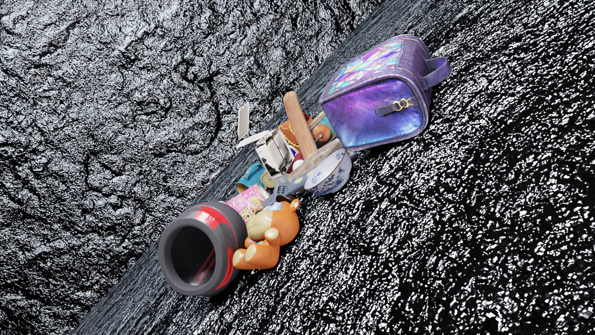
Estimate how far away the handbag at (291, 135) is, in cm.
127.5
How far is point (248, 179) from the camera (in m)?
1.294
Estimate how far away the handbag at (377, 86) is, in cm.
78.9
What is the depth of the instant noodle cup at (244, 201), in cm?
115.2
